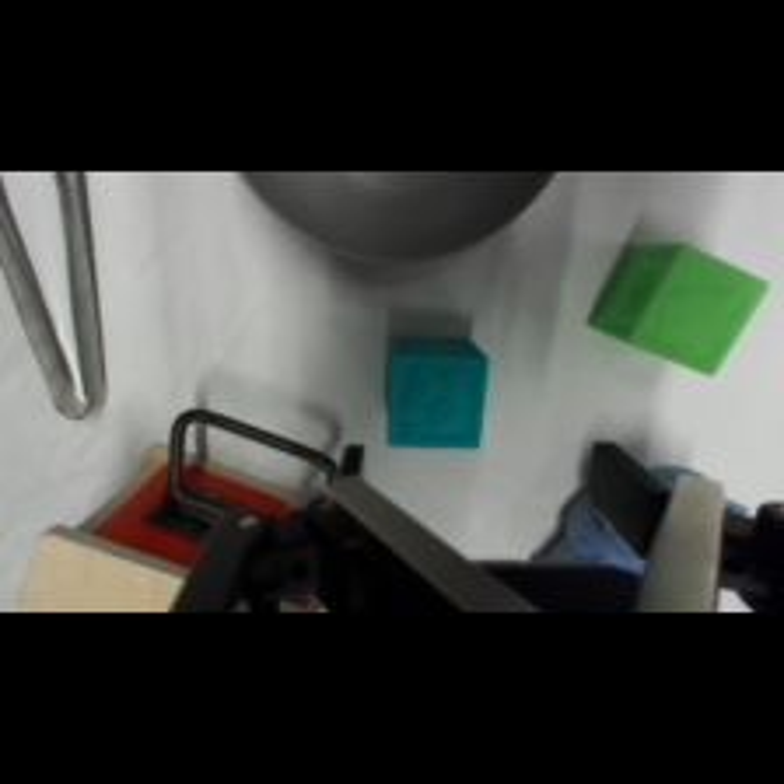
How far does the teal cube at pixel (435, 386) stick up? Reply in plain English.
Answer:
It's 52 millimeters tall.
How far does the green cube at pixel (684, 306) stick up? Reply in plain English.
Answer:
It stands 50 millimeters high.
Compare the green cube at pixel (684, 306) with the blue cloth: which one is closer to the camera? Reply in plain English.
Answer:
The green cube, it seems.
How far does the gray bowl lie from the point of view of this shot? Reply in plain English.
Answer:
It's about 239 millimeters away.
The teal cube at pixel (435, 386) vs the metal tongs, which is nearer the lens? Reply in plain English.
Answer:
Closer: the teal cube
